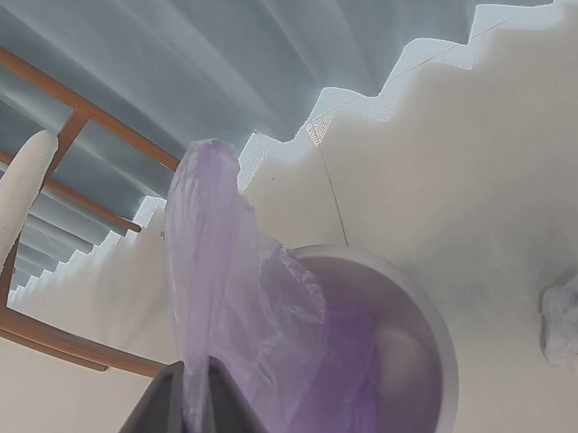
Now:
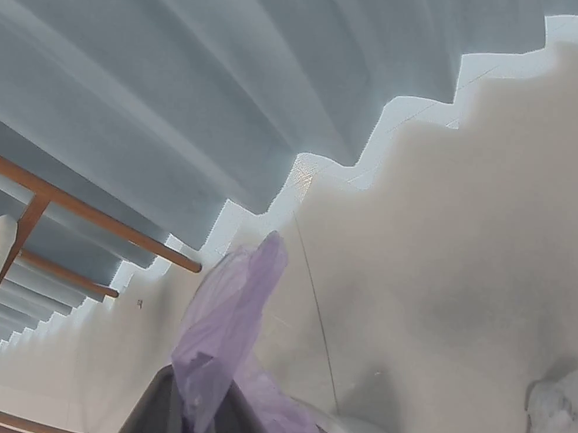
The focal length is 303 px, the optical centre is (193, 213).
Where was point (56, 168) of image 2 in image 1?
[95, 89]
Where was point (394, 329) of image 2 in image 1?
[414, 239]
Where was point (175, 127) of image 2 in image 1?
[214, 48]
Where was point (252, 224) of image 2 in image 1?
[277, 153]
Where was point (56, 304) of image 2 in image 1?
[78, 241]
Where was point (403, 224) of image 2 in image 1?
[422, 149]
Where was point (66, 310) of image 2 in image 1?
[88, 247]
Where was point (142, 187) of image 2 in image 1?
[176, 111]
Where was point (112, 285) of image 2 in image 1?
[135, 219]
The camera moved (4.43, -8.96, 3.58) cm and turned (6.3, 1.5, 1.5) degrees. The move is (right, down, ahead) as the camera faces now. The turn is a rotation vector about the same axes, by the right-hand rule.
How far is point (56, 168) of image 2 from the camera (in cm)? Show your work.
Same point in image 1: (95, 89)
Lens distortion: too large to triangulate
Estimated depth ≈ 53.3 cm
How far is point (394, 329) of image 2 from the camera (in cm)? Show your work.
Same point in image 1: (414, 239)
Lens distortion: too large to triangulate
Estimated depth ≈ 36.8 cm
